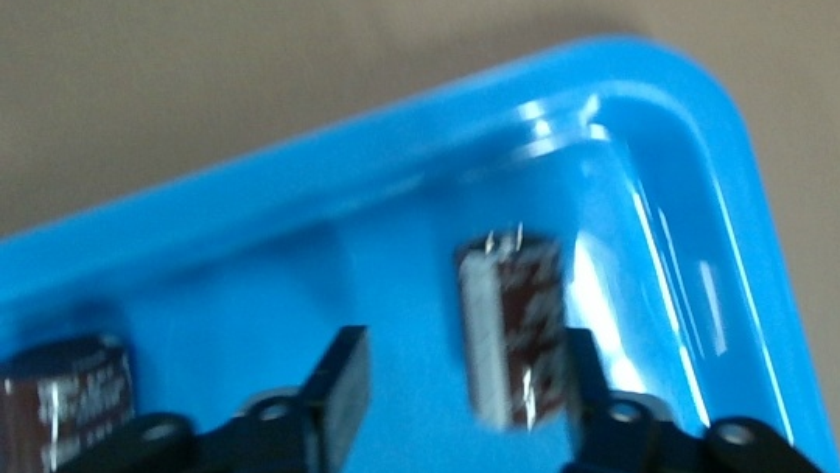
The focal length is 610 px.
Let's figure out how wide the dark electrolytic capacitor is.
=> Looks like 2.5 centimetres.
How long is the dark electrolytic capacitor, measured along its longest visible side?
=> Around 4.9 centimetres long.
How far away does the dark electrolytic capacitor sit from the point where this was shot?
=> Maybe 14.5 centimetres.
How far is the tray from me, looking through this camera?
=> Its depth is about 14.6 centimetres.
